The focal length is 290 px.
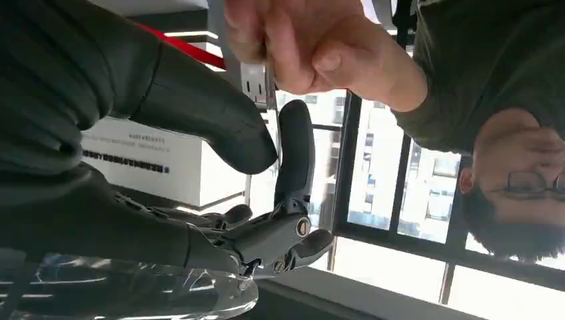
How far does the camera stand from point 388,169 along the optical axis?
3033mm

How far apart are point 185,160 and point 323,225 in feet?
5.47

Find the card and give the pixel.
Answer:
(256,83)

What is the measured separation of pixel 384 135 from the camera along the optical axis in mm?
3069

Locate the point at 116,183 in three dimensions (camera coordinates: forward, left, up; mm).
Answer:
(3187, 1846, -233)

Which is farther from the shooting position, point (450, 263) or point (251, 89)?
point (450, 263)

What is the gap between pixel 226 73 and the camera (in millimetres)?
1225

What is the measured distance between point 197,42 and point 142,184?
157.5cm

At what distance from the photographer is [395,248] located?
9.376 ft

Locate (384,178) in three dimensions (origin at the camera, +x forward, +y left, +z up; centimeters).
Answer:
(305.0, -107.1, -17.2)

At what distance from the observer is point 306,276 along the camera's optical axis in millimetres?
3051

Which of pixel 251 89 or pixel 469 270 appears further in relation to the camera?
pixel 469 270

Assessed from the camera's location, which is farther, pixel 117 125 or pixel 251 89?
pixel 117 125

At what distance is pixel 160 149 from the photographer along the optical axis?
297.8 cm

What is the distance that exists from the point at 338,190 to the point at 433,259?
111.4 centimetres

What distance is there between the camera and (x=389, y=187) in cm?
302.5

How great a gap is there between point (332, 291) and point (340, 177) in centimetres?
117.3

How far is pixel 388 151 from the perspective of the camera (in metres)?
3.04
